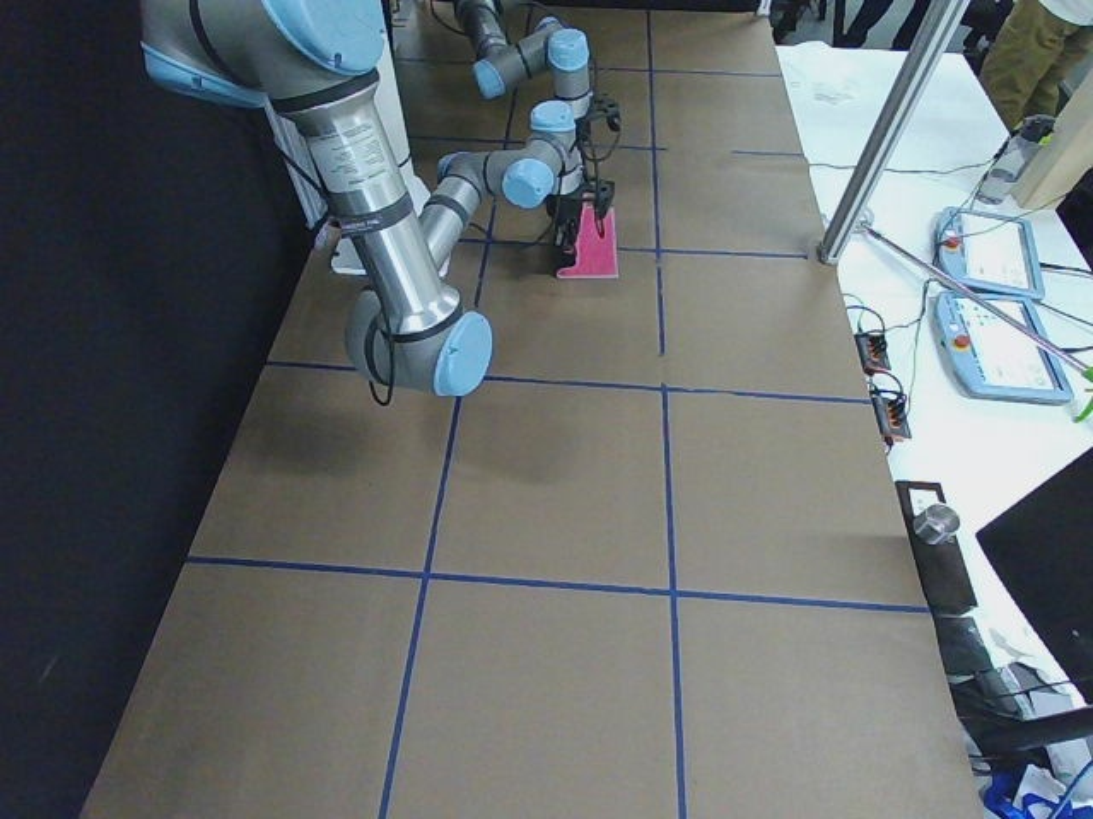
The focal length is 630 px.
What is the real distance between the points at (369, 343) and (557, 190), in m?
0.508
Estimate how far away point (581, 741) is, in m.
0.887
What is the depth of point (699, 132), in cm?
175.6
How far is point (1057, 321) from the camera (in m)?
1.485
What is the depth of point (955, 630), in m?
1.043
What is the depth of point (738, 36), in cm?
206.2
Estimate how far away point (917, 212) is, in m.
1.711
